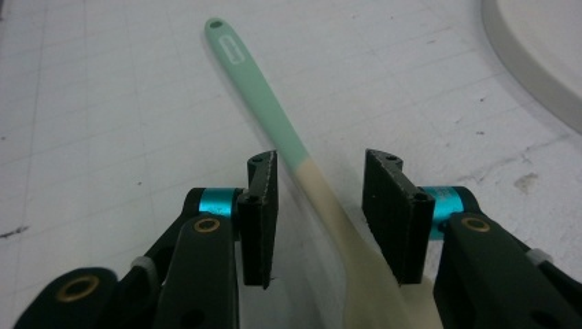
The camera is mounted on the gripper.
Query: How far should the jaws open to grab the green handle seen at column 234, row 55, in m?
Result: Approx. 0.013 m.
Query: Find the real distance, not the image one, between the mint-handled utensil seen at column 375, row 307 and the green handle seen at column 234, row 55. Answer in m.
Result: Approx. 0.129 m.
Query: depth of the mint-handled utensil seen at column 375, row 307
Answer in m.
Result: Approx. 0.090 m.
